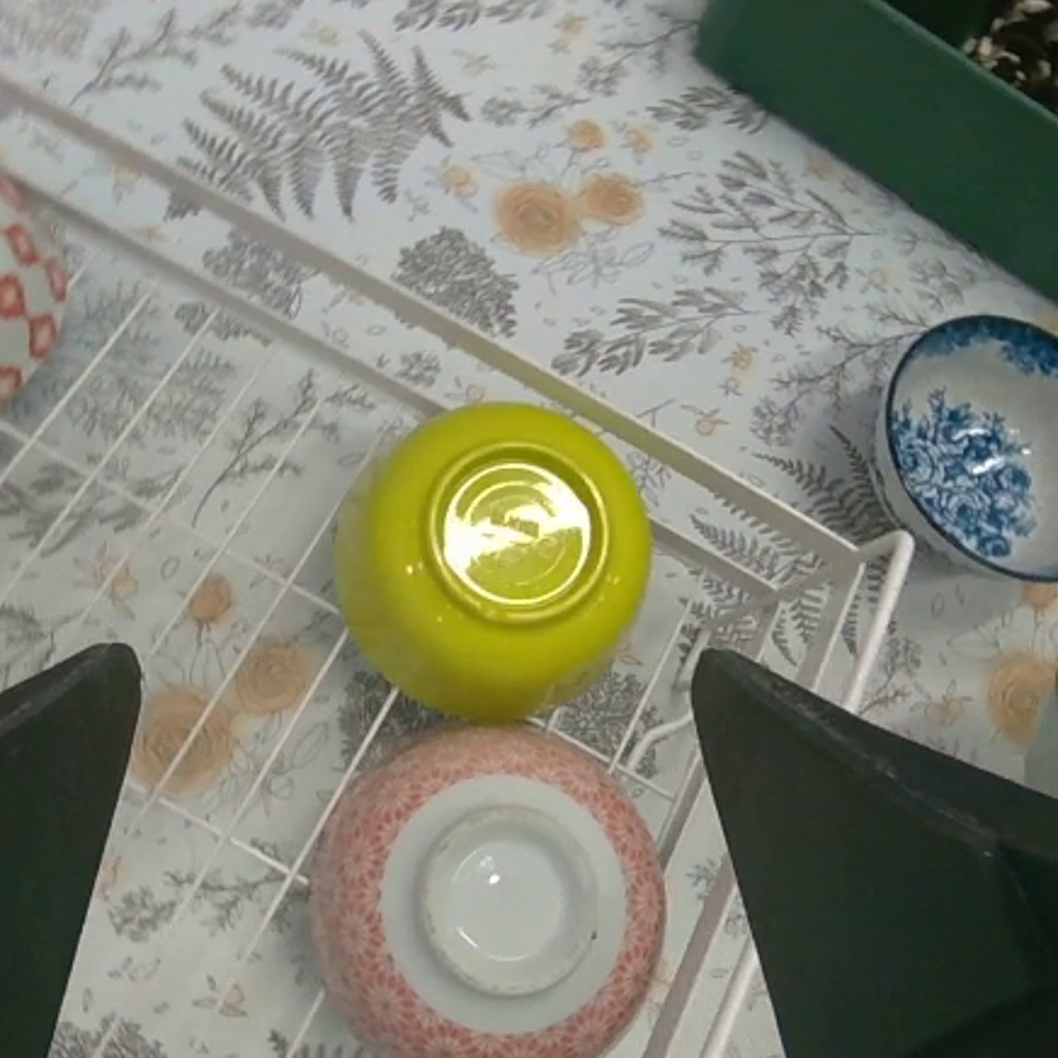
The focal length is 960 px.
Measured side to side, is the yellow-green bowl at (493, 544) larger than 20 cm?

no

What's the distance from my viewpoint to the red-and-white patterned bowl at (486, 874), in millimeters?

around 261 mm

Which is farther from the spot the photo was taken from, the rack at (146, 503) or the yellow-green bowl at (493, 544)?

the rack

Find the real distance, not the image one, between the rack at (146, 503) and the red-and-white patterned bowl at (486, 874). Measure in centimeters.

around 20.7 cm

